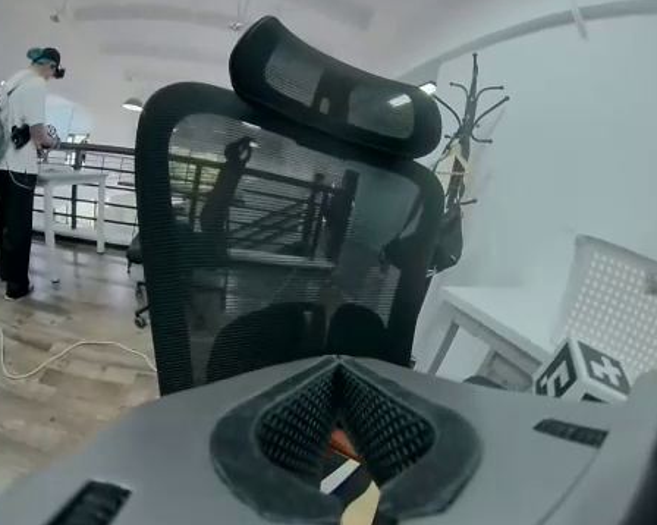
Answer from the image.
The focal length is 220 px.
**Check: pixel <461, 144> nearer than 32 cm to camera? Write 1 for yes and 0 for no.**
0

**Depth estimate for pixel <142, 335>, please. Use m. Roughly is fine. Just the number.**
1.03

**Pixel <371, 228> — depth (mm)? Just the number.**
350

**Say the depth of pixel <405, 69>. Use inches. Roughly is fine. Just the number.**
57

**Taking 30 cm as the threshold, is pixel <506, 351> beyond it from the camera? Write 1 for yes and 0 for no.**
1

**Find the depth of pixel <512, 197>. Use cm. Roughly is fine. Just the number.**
80

